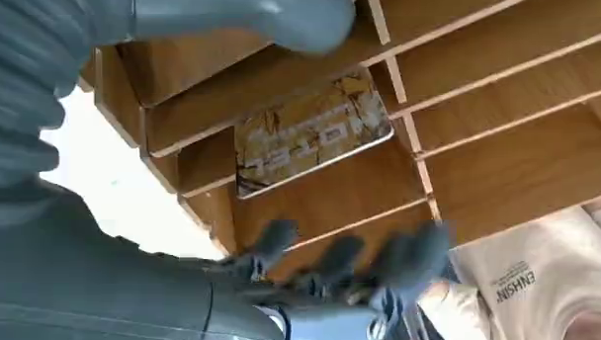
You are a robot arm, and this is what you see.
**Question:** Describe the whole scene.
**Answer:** A tilted view shows a brown unit divided into compartments, with a flat gold and dark patterned item with a pale edge resting in one of them. Dark grey robotic parts with several fingers fill the left and lower areas, blurred in places. A bright white area is visible on the left, and pale beige fabric with dark lettering is at the lower right.

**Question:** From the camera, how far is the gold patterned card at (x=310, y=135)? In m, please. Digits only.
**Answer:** 0.143

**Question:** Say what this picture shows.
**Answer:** A dark grey robotic hand is reaching near a wooden unit with many compartments, one of which holds a flat, gold-brown patterned item.

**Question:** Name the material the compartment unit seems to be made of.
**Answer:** It seems to be made of wood.

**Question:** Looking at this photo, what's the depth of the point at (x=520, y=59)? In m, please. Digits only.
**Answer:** 0.158

